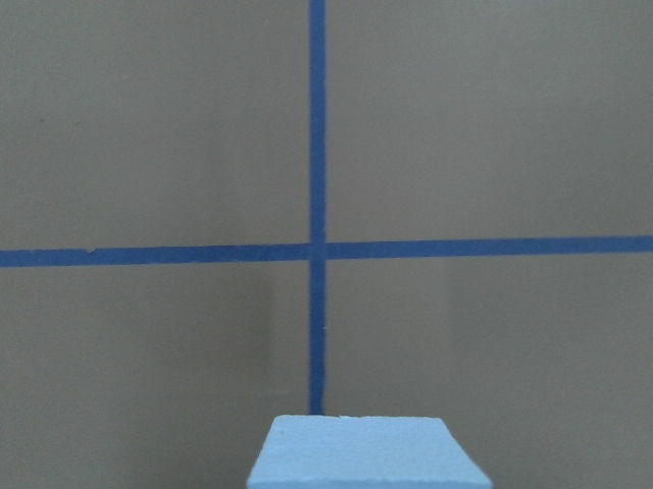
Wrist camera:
distance from the surface at (607, 411) to the surface at (433, 212) is roughly 15.8 centimetres
The distance of the surface at (70, 178) from the surface at (366, 162) is about 17.6 centimetres.
The range from the camera to the surface at (366, 162) is 28.5 centimetres.
distance from the surface at (87, 365) to the surface at (327, 124) is roughly 20.0 centimetres
